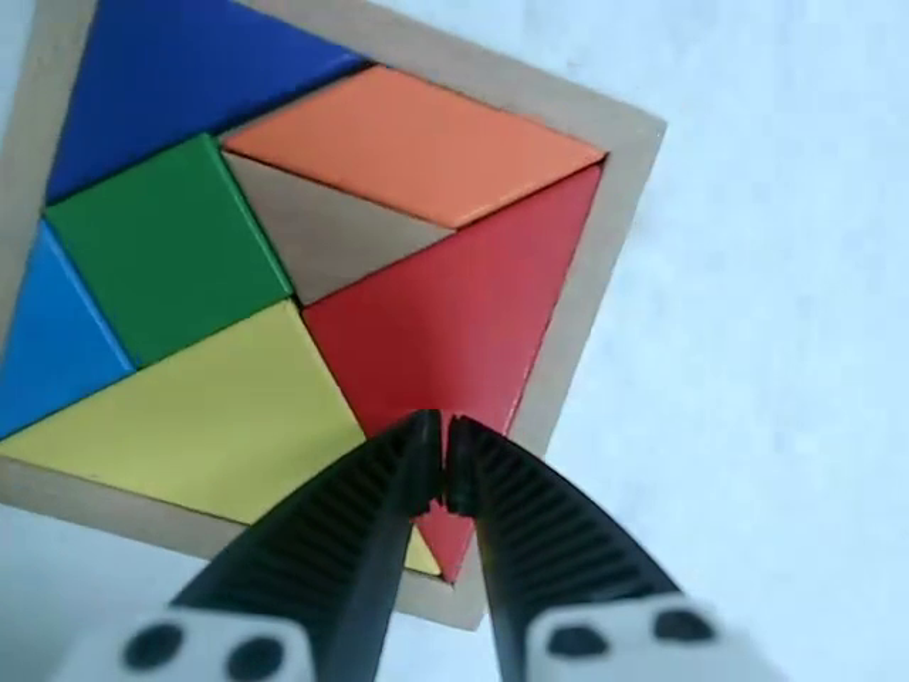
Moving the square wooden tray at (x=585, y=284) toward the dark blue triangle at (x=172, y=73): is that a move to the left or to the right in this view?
left
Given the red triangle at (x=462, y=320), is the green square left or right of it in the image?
left
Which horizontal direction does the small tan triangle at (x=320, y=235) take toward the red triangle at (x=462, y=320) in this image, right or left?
right
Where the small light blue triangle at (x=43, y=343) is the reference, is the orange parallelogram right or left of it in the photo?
right
